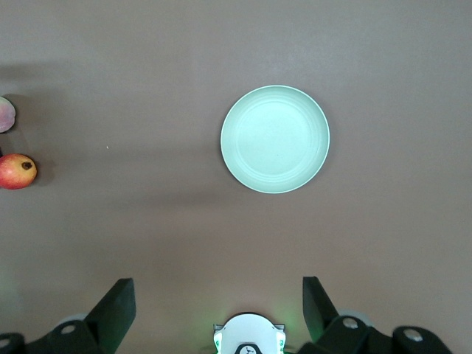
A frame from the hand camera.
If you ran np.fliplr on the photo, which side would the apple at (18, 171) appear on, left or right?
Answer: right
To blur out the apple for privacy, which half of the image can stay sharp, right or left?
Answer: right
